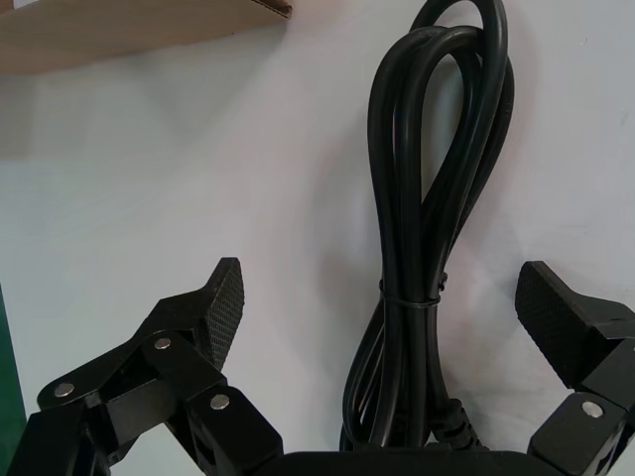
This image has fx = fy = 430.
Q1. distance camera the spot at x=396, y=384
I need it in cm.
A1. About 14.7 cm

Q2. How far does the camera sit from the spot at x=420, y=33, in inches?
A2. About 4.9 in

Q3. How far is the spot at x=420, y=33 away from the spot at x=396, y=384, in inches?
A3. About 4.4 in

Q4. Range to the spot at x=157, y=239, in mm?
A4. About 230 mm

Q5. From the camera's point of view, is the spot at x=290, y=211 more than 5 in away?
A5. Yes

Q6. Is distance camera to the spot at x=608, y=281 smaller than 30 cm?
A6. Yes

